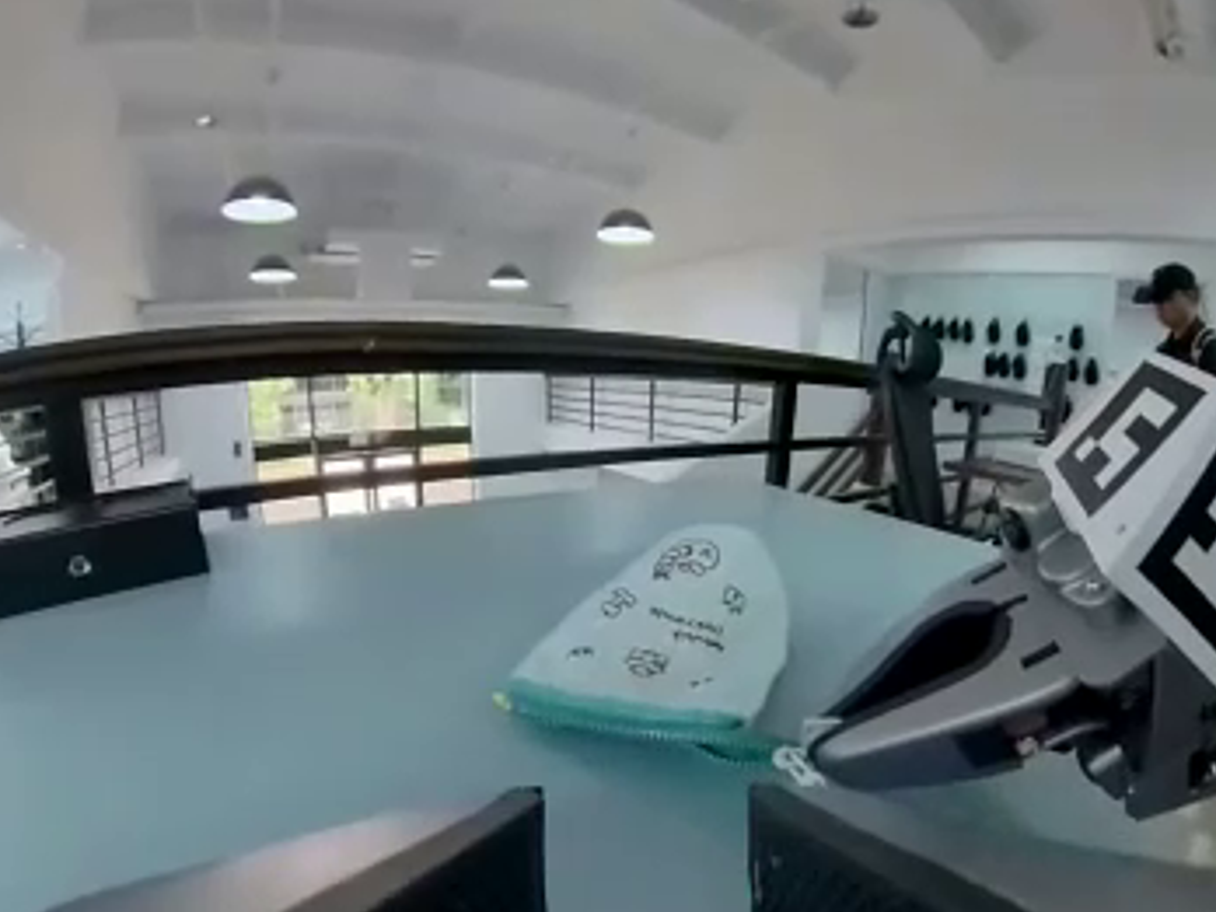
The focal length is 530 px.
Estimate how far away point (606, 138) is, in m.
4.80
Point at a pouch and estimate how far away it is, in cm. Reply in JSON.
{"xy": [669, 630], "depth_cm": 29.8}
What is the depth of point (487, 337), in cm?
81.8
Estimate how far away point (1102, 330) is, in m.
3.80
